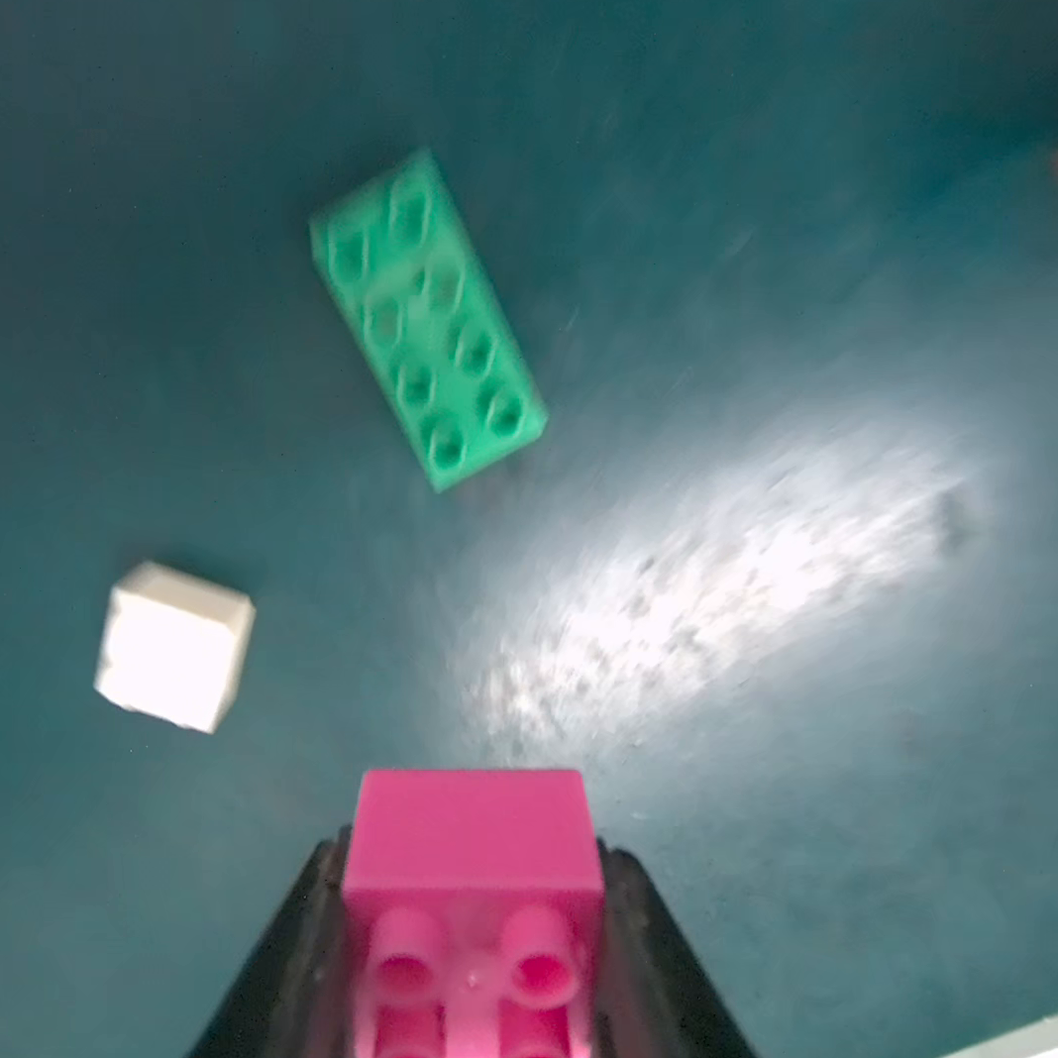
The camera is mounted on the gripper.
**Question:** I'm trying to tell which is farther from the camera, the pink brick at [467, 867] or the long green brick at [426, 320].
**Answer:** long green brick

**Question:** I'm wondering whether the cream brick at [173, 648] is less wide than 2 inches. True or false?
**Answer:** true

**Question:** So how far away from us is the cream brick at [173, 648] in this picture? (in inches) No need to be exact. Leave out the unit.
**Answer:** 7

